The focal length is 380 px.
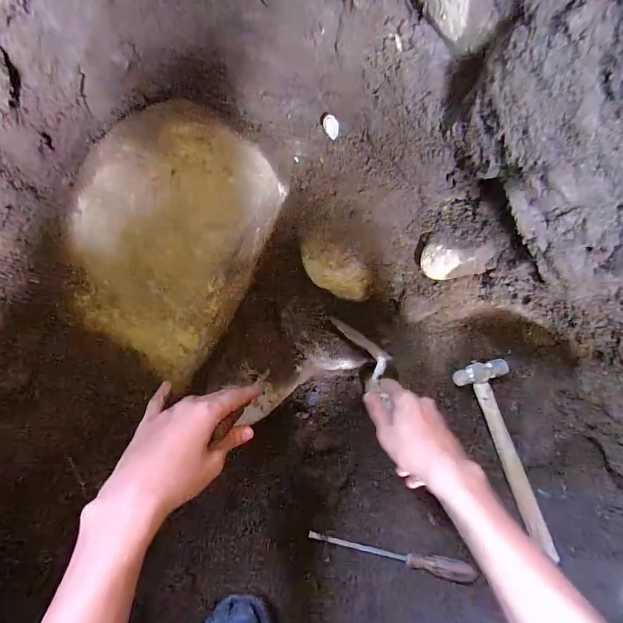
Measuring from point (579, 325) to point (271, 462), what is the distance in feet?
1.506

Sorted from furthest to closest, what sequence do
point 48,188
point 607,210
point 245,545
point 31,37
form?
point 245,545 → point 48,188 → point 31,37 → point 607,210

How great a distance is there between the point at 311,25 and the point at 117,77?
23.5 cm

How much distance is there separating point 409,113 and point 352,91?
0.085m

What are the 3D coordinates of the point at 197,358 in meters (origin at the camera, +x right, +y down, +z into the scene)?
(-0.148, 0.061, 0.496)

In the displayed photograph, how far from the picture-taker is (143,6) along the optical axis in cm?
41.1

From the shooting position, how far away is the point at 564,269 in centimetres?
37.8

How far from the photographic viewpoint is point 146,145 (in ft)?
1.321

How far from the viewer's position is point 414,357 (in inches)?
22.09

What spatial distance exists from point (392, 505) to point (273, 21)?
65.0cm

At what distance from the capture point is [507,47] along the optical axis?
0.332 m

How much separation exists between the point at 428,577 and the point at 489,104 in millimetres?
569

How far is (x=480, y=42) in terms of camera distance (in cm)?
36.8

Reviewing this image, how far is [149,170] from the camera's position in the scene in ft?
1.314

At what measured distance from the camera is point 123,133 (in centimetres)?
40.9

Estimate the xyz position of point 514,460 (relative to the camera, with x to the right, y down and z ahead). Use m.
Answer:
(0.269, 0.197, 0.508)

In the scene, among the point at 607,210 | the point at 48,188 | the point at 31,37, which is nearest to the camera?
the point at 607,210

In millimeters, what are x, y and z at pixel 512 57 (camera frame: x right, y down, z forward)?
(173, -220, 330)

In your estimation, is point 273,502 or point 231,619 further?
point 273,502

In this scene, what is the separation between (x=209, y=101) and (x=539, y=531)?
69.6cm

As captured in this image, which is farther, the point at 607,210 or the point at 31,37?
the point at 31,37

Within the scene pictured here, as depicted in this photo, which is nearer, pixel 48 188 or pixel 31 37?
pixel 31 37

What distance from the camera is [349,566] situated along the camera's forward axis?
20.87 inches
